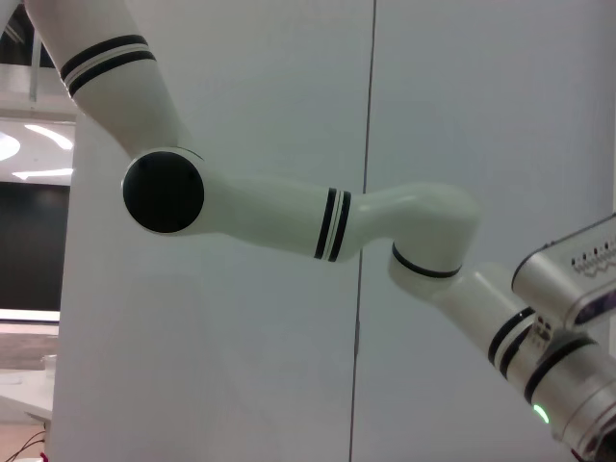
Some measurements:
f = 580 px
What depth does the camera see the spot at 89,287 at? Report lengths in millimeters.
Roughly 693 mm.

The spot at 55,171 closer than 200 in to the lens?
Yes.

